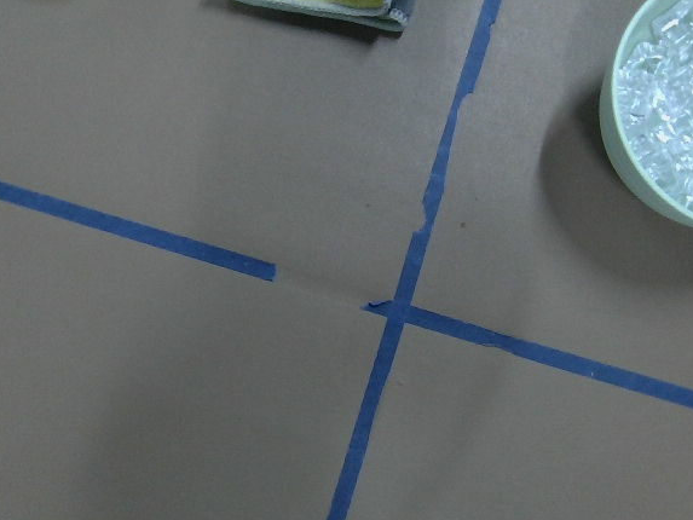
Depth of the spot at pixel (125, 392) from the viewer? Use centimetres. Number only.
=> 30.5
Give me the depth of the spot at pixel (383, 224). Use centimetres. Number only.
=> 31.4
So how far is the spot at pixel (38, 327) from the spot at pixel (64, 399)? Use centimetres. Number only.
=> 4.2
Find the depth of the spot at pixel (38, 327). Use centimetres. Number only.
=> 30.8
The spot at pixel (452, 207) — depth? Use centimetres. Number only.
=> 31.5
